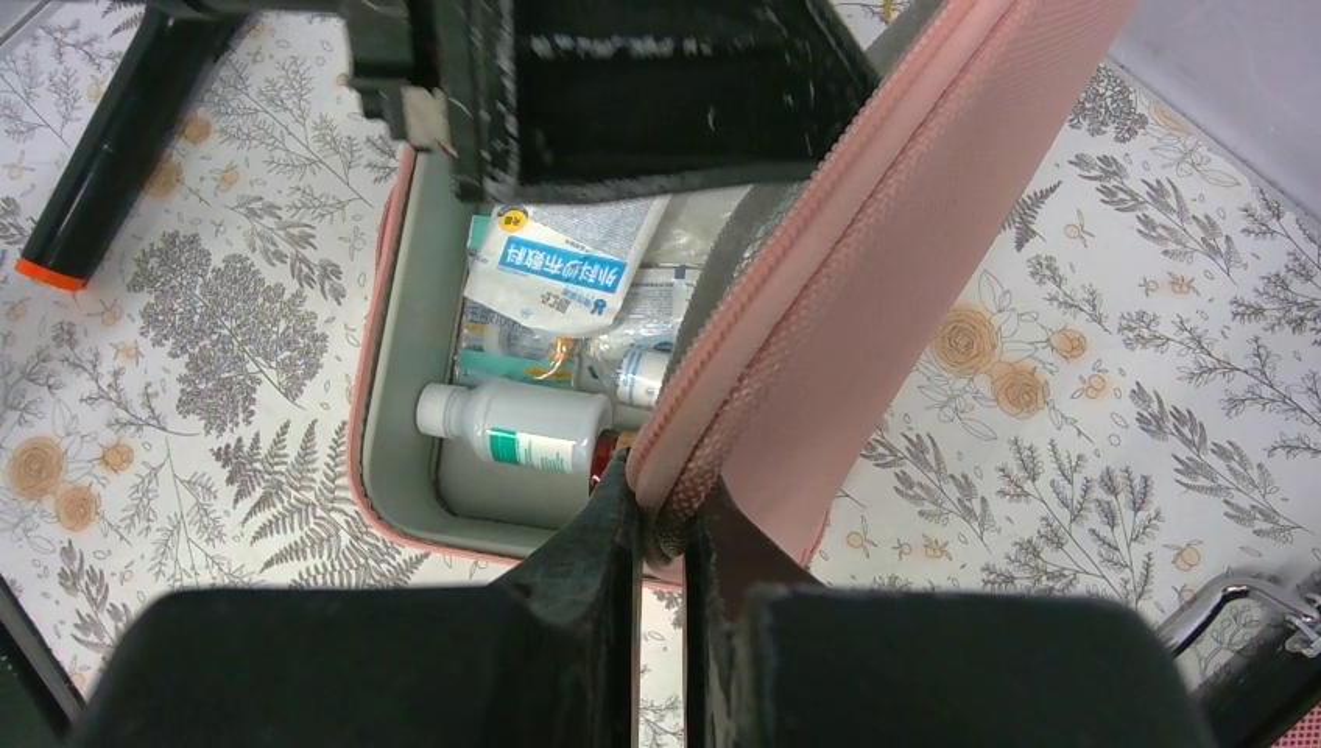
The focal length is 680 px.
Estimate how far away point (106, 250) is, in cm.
44.1
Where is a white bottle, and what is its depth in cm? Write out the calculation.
Location: (530, 424)
Opposite edges: (506, 462), (519, 384)
Size in pixels = sqrt((519 - 506)**2 + (462 - 384)**2) = 79 px
Real size ~ 4.1 cm
Distance = focal length * real size / size in pixels = 680 * 4.1 / 79 = 35.3 cm
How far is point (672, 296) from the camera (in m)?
0.366
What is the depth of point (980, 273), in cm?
38.4
